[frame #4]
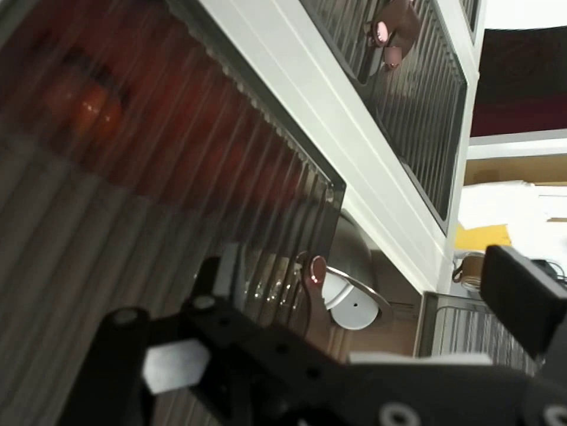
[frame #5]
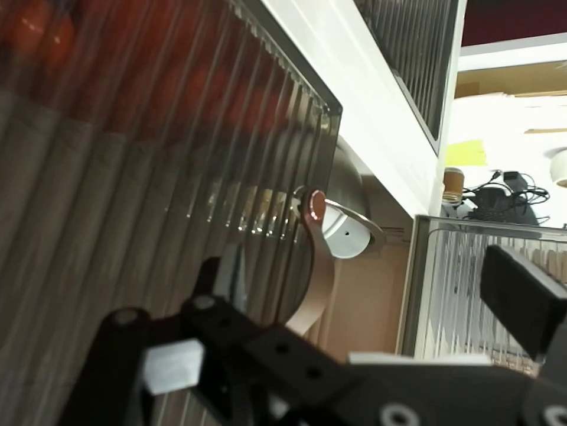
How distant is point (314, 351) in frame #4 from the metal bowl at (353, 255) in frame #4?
Approximately 0.276 metres
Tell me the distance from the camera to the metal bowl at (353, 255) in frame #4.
Approximately 0.362 metres
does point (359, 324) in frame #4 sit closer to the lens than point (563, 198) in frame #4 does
Yes
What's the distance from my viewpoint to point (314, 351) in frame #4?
Approximately 0.091 metres
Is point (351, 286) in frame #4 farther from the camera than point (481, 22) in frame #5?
No
